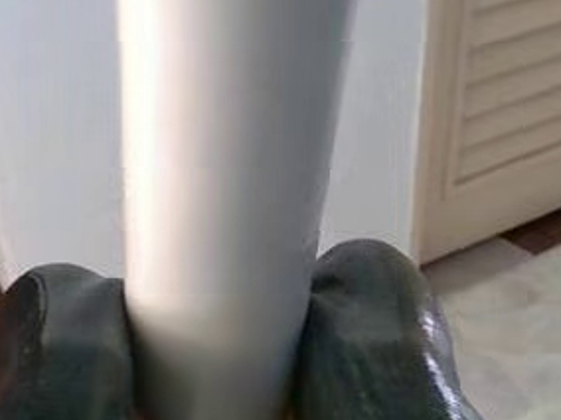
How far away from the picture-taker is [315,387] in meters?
0.08

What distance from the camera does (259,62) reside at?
0.07 m

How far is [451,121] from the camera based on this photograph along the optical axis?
1295 mm

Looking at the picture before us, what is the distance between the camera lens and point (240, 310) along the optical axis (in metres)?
0.08

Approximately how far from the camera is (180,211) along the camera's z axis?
0.248 ft

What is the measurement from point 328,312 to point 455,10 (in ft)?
3.88

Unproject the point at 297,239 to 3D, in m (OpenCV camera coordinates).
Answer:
(0.001, 0.003, 0.080)

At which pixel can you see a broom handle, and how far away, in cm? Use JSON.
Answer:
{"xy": [226, 186], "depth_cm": 7.3}

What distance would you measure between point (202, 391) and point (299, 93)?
33 millimetres

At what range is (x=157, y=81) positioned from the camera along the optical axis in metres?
0.07

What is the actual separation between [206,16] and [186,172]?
0.01m

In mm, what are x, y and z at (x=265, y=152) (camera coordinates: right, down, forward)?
(-1, -5, 72)

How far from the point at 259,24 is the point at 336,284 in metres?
0.04

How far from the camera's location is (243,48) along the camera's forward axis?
6.6cm

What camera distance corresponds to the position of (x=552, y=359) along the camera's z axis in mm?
1199
